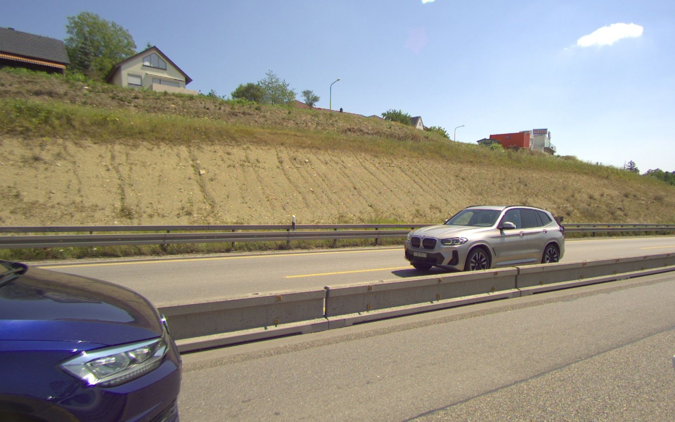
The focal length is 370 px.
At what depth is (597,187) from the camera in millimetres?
43962

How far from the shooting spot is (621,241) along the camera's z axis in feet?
61.2

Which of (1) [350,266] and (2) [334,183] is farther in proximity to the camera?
(2) [334,183]

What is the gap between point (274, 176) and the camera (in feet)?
68.0

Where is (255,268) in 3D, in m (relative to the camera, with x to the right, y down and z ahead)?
(-1.96, 1.33, 8.79)

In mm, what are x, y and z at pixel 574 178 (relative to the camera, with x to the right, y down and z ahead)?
(27699, -3590, 43232)

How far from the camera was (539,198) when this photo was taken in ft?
108

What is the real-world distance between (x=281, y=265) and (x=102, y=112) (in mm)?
16413

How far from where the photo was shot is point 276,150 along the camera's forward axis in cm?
2346

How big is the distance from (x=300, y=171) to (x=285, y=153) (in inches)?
87.3

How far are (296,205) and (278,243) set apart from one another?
19.9 feet

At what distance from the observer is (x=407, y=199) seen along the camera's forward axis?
935 inches

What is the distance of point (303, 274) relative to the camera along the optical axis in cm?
809

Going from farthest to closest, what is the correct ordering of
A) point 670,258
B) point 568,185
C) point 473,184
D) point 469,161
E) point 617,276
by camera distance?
point 568,185 > point 469,161 > point 473,184 > point 670,258 > point 617,276

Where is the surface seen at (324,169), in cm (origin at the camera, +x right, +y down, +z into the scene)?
(-87, -256, 2351)

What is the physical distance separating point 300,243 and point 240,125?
14.0 metres

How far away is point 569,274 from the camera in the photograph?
783 cm

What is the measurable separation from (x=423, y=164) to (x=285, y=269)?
23.4m

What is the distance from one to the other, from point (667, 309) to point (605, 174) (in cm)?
5486

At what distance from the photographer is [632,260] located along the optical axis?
9403mm

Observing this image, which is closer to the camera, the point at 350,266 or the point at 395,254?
the point at 350,266

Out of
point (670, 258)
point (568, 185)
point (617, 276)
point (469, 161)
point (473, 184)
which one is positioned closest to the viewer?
point (617, 276)
